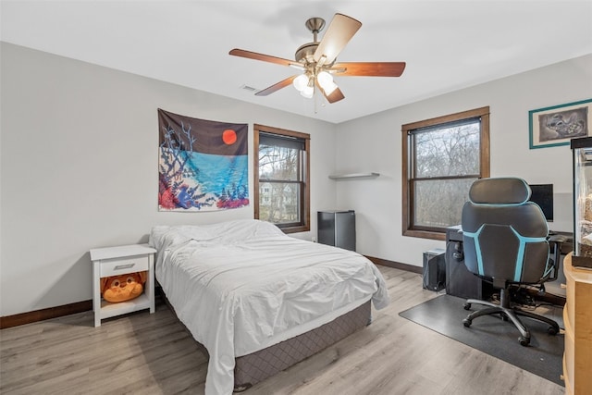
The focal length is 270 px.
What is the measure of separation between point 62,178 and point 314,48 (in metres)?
2.64

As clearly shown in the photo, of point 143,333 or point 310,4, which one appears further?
point 143,333

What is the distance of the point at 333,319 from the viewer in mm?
2018

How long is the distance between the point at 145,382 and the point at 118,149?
2274 mm

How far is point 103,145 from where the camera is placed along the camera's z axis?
2.78m

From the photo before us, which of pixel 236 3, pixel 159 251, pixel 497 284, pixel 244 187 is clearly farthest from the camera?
pixel 244 187

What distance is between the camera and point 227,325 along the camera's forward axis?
1450 mm

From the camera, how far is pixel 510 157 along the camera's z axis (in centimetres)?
306

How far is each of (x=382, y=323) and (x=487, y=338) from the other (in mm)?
819

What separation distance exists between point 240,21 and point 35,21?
162 cm

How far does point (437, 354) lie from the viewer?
1.97 meters

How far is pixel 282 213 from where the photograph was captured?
4.38 meters

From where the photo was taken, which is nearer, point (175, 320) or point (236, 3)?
point (236, 3)

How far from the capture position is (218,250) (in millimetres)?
2547

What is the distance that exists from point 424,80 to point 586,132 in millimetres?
1631

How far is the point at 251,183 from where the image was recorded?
3.88 metres

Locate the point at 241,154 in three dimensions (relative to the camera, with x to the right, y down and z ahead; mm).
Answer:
(-764, -601, 3754)

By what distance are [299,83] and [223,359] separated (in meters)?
1.92

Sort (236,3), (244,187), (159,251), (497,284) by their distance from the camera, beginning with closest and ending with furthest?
(236,3) < (497,284) < (159,251) < (244,187)

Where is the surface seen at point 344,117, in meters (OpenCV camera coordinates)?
(0.85, -1.41, 4.65)

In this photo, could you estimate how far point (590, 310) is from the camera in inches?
41.2

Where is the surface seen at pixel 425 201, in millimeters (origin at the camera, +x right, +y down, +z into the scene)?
(1922, 55, 3932)

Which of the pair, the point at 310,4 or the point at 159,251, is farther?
the point at 159,251
